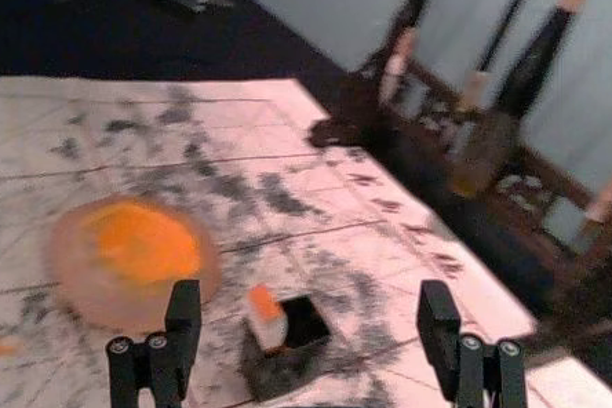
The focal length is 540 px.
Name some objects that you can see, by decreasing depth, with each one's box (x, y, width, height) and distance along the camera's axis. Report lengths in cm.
- orange plastic bowl: [48, 196, 173, 139], 31.2 cm
- black open box: [241, 295, 90, 106], 25.5 cm

